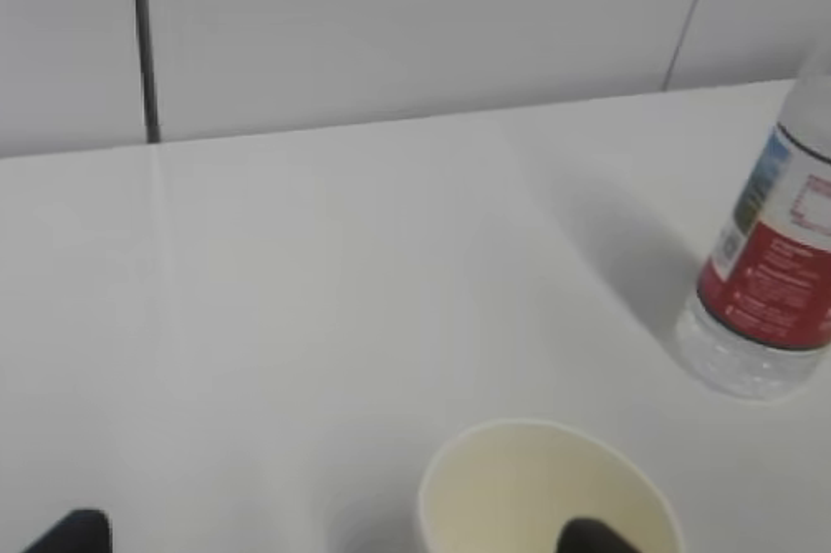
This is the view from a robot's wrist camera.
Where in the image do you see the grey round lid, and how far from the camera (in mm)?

I can't tell, because I don't see any grey round lid.

Hey, is the bottle near (783, 249) within 200 mm of your fingertips right now? Reply YES or NO.

NO.

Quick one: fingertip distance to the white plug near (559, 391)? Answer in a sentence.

I can't see the white plug here.

